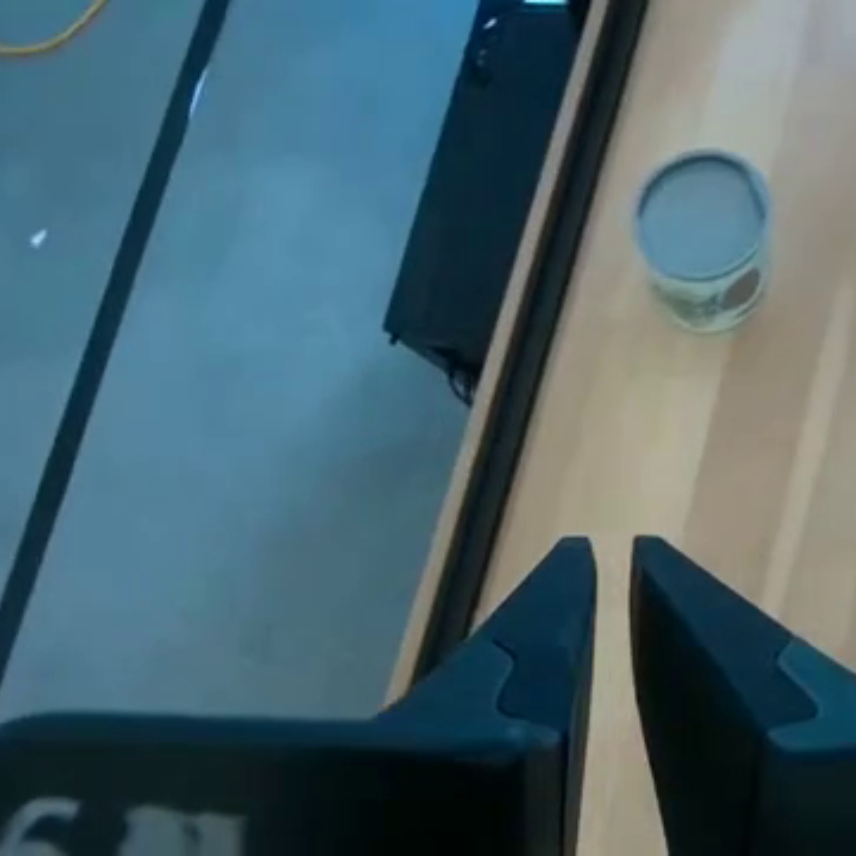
<question>Tell me if the tool tip is pointed at the can with no more than 0.03 m of miss.</question>
<answer>no</answer>
<question>What is the depth gap between the gripper fingertips and the can, along the approach direction only in m? Roughly is fine. Digits only.</question>
<answer>0.28</answer>
